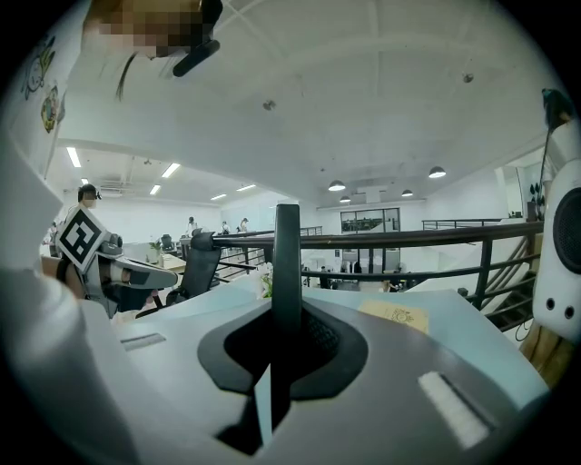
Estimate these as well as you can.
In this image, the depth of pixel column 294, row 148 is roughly 3.25 m.
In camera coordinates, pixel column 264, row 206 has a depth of 5.39 m.
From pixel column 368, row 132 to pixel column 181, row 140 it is 3.75 m.
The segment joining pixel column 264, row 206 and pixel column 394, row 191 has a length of 5.47 m.
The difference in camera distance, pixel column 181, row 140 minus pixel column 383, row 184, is -3.44 m.
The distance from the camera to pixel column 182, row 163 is 1.58 m.
